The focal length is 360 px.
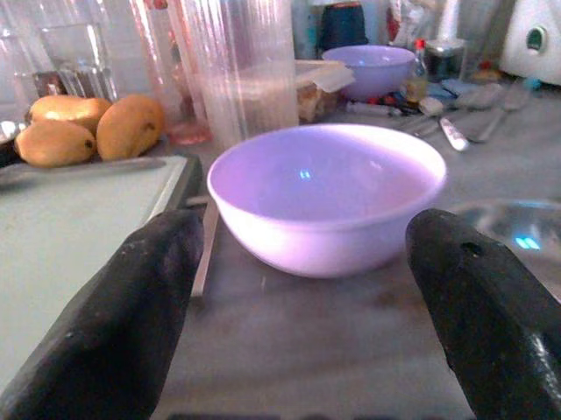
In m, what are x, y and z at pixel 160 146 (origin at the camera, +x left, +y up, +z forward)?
(0.154, 0.079, 0.443)

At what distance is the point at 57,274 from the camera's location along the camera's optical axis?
216 mm

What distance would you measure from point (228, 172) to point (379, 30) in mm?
523

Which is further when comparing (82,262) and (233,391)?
(82,262)

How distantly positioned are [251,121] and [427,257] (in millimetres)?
262

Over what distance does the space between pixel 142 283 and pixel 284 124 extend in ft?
0.990

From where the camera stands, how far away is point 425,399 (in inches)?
5.84

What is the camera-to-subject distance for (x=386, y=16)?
60.4 centimetres

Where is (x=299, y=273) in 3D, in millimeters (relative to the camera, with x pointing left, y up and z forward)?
(-8, -35, 196)

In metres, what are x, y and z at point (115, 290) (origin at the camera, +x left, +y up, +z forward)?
(0.029, -0.014, 0.061)

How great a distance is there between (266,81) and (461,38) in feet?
1.577

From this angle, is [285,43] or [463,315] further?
[285,43]

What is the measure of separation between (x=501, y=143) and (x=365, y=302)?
275 millimetres

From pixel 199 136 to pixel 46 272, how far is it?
0.266 metres

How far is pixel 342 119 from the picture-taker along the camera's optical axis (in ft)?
1.524

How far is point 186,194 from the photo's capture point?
30.5 cm

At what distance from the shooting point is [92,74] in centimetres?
51.7

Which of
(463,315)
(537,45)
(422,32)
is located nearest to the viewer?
(463,315)

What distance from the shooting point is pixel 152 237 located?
2.98 inches

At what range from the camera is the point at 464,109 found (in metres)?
0.456

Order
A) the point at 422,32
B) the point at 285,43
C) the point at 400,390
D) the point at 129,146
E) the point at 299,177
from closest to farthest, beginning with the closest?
the point at 400,390 → the point at 299,177 → the point at 285,43 → the point at 129,146 → the point at 422,32

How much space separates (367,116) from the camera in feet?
1.539

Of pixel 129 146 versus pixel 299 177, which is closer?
pixel 299 177
